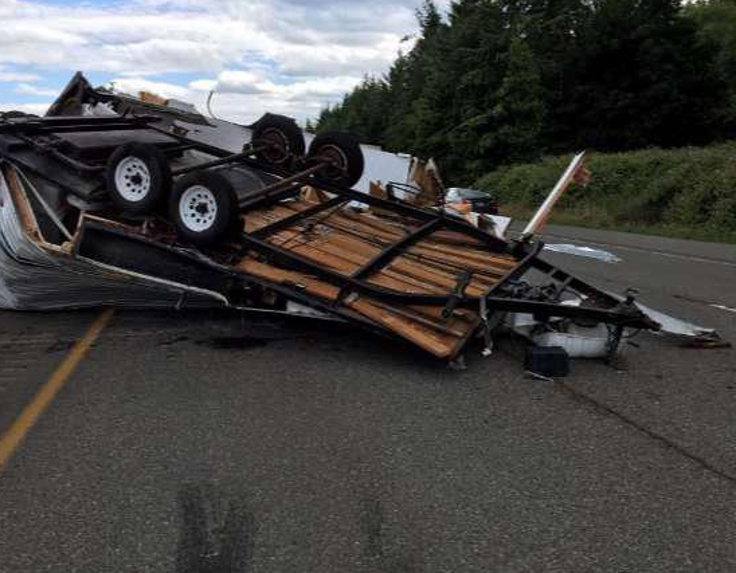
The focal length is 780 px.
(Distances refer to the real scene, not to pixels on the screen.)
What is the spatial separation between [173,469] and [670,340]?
4870 mm

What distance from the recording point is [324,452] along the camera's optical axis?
4.46 metres

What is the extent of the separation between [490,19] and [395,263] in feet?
147

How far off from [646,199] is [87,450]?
82.1 feet

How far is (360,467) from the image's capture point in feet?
13.9

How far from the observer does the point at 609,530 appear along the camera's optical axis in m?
3.47

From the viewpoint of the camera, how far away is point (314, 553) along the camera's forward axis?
333cm

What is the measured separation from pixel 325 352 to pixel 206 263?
130 cm

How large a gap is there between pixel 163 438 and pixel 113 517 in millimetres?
1053

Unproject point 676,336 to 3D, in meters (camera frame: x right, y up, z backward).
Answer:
(2.79, -0.45, -7.01)

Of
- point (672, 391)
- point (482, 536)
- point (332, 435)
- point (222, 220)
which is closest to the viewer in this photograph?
point (482, 536)

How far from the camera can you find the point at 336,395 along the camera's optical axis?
5.55 m

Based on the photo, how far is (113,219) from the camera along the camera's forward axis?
303 inches

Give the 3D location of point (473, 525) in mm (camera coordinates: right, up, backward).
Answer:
(480, -1088, -3550)

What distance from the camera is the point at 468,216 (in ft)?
30.5

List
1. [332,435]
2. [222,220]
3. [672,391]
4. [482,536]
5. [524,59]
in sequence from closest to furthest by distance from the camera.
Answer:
[482,536]
[332,435]
[672,391]
[222,220]
[524,59]

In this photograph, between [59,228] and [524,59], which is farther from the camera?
[524,59]

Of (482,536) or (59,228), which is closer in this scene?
(482,536)

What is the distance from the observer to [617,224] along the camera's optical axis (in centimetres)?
2686

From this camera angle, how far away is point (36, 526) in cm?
363

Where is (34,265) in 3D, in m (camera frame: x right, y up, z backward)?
(-3.32, 0.21, -7.83)

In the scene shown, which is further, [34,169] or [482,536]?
[34,169]

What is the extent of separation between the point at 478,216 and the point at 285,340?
3130 mm
